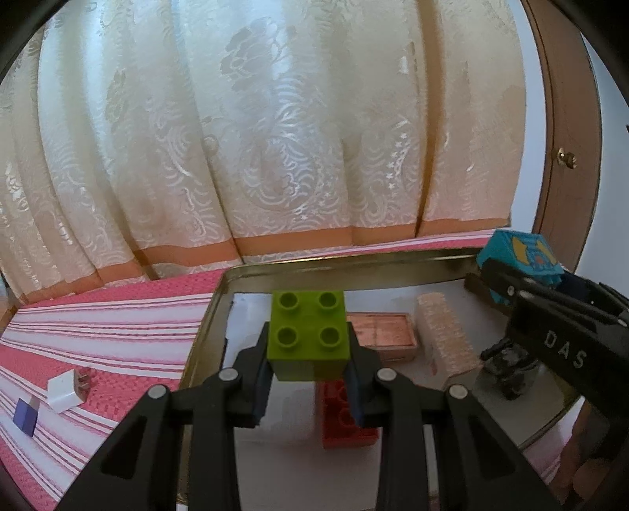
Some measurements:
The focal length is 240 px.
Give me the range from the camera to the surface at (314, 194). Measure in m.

0.281 m.

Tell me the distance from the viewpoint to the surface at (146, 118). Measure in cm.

17.9 cm.

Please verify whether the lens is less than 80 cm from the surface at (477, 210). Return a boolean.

True

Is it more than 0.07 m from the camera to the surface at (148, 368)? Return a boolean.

True

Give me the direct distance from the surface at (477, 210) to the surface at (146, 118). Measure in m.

0.505 m.

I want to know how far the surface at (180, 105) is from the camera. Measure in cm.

18.6 cm.

